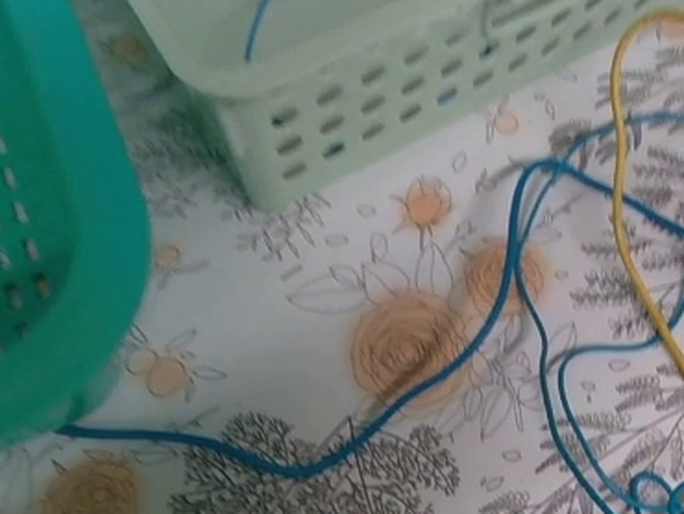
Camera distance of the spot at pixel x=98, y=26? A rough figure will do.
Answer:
0.30 m.
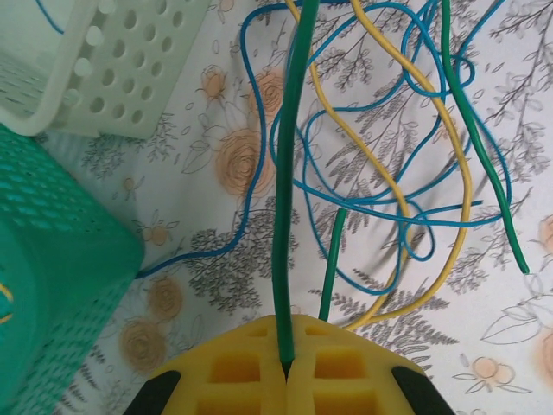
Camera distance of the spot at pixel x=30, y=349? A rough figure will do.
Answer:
0.12 m.
